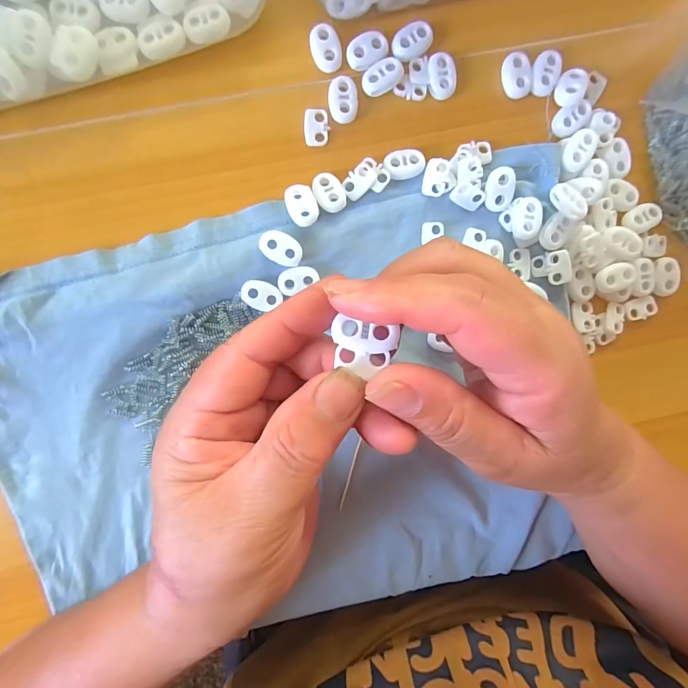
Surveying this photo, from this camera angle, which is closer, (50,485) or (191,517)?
(191,517)

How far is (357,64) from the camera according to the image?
193mm

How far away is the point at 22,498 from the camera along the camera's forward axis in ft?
0.668

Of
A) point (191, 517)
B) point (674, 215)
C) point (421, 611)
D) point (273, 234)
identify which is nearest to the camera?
point (191, 517)

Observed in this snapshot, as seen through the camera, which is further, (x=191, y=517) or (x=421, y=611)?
(x=421, y=611)

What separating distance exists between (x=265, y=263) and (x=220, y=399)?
97 mm

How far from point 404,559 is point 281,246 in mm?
199

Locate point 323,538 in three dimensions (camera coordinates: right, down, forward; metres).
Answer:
(-0.012, 0.116, 0.219)

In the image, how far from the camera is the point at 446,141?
0.666ft

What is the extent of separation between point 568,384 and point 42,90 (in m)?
0.260

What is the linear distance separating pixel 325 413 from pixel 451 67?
195 millimetres

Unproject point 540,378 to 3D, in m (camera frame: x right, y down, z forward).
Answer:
(0.058, 0.010, 0.110)

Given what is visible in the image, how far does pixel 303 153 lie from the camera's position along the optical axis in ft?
0.654

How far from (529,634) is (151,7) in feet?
1.262

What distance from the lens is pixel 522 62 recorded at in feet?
0.650

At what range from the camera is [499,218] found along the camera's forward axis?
20.8 cm

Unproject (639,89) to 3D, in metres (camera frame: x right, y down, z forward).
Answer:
(0.165, -0.143, 0.207)

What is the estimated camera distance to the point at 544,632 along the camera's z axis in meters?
0.217

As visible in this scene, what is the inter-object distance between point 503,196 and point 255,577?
212 mm

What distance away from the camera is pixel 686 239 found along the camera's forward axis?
21.7 centimetres

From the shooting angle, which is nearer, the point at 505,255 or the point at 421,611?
the point at 505,255

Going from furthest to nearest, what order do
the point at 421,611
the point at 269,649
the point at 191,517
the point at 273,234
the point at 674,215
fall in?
1. the point at 269,649
2. the point at 421,611
3. the point at 674,215
4. the point at 273,234
5. the point at 191,517

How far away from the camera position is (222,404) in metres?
0.121
